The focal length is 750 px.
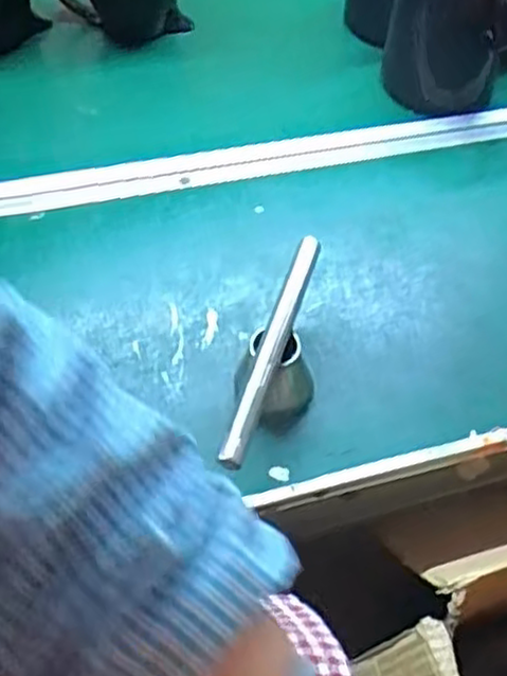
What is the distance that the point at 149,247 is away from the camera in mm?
687

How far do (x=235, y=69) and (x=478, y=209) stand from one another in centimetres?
37.6

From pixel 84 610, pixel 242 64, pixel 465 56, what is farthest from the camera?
pixel 242 64

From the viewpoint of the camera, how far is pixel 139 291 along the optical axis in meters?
0.650

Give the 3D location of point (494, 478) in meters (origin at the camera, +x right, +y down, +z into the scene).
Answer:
(0.229, 0.132, 0.700)

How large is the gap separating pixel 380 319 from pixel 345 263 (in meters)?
0.068

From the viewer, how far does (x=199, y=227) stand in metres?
0.701

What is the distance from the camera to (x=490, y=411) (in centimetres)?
57.3

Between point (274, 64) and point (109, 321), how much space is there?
486 millimetres

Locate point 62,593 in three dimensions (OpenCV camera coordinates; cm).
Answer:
(-6.4, 8.6, 26.6)

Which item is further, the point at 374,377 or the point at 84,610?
the point at 374,377

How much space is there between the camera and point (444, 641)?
1.683 ft

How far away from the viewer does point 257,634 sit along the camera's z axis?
0.275 m

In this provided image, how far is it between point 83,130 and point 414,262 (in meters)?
0.407

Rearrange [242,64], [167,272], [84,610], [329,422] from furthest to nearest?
1. [242,64]
2. [167,272]
3. [329,422]
4. [84,610]

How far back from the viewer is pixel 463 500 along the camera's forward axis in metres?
0.707

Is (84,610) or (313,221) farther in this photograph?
(313,221)

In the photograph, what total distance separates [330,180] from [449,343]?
221 mm

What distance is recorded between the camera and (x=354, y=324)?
63.5 centimetres

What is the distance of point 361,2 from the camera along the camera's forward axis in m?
0.875

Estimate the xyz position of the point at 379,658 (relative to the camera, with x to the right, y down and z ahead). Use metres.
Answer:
(0.090, 0.225, 0.536)

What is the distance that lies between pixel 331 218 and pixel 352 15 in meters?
0.346

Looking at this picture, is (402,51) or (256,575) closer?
(256,575)
